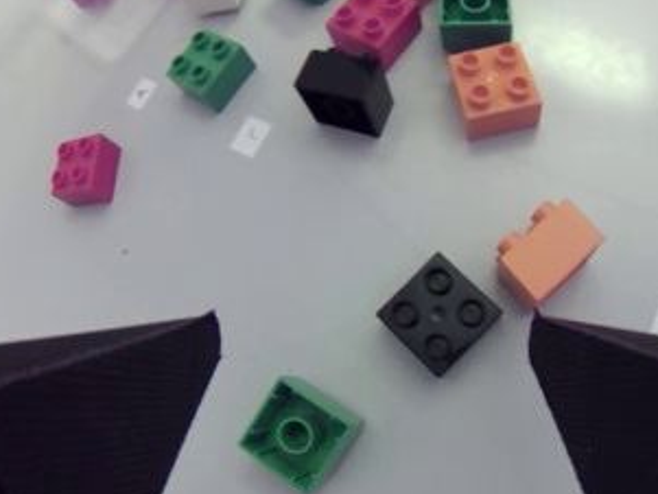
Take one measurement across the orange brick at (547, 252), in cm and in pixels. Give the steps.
True span ≈ 2.1 cm
Edges: (526, 230), (570, 277)
Span in pixels = √((570 − 526)² + (277 − 230)²) = 64 px
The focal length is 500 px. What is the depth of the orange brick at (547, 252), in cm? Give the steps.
Depth = focal length × true span / span in pixels = 500 × 2.1 / 64 = 16.4 cm
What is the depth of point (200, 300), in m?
0.205
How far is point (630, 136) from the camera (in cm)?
18.9
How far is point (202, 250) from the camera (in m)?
0.213
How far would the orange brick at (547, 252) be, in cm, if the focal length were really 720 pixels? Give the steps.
Depth = focal length × true span / span in pixels = 720 × 2.1 / 64 = 23.6 cm
